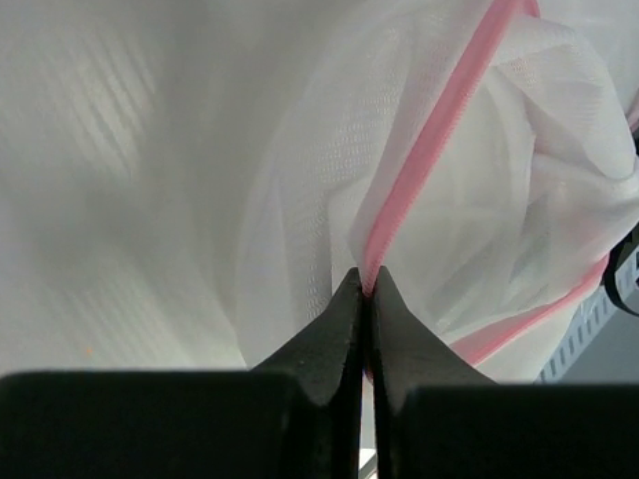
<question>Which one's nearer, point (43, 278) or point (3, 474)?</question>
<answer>point (3, 474)</answer>
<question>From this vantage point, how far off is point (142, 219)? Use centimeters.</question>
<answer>roughly 17.0 cm</answer>
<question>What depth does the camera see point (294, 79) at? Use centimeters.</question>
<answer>roughly 18.5 cm</answer>
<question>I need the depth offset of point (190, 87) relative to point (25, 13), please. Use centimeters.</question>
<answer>roughly 2.8 cm</answer>
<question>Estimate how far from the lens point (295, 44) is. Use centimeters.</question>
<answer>roughly 18.2 cm</answer>
